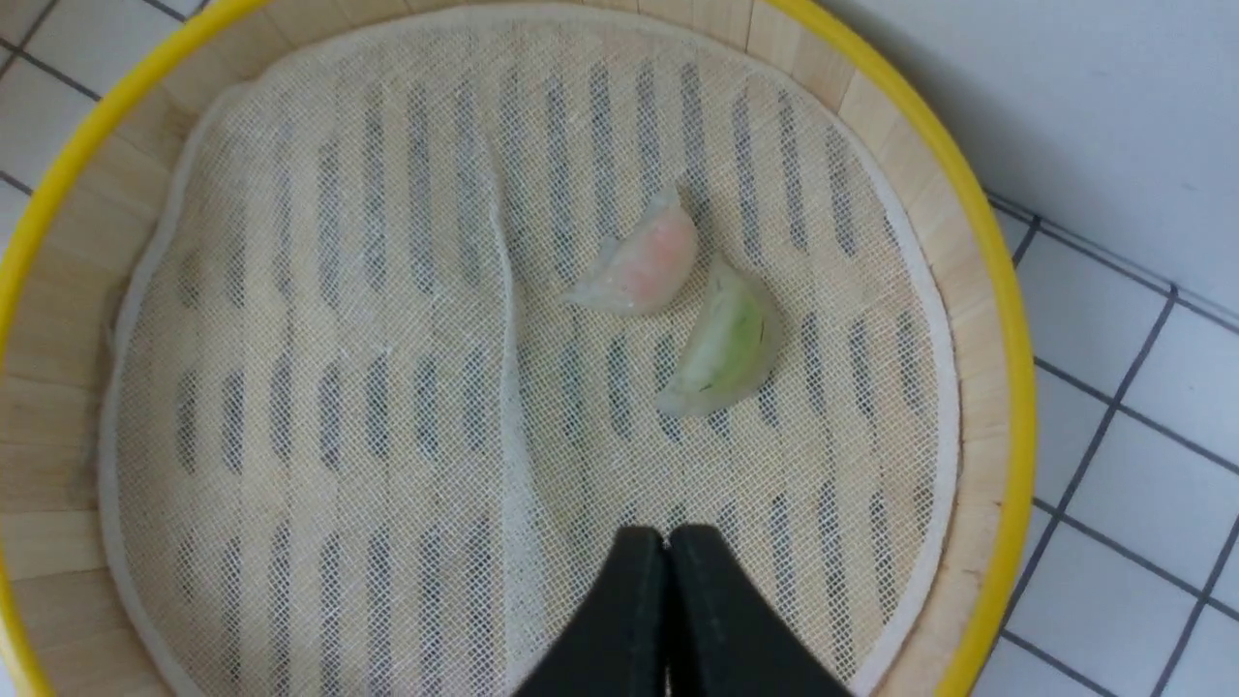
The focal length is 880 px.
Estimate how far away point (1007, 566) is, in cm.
21.2
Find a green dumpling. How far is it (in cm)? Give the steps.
Location: (729, 354)
Edges: (702, 414), (755, 280)
Apparent size = sqrt((755 - 702)^2 + (414 - 280)^2) = 144 px
Real size ≈ 4.2 cm
Depth = focal length * real size / apparent size = 880 * 4.2 / 144 = 25.7 cm
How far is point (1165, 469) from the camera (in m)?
0.270
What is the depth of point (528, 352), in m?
0.255
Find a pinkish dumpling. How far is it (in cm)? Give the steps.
Location: (639, 272)
Edges: (608, 311), (682, 209)
Apparent size = sqrt((682 - 608)^2 + (311 - 209)^2) = 126 px
Real size ≈ 3.7 cm
Depth = focal length * real size / apparent size = 880 * 3.7 / 126 = 25.8 cm
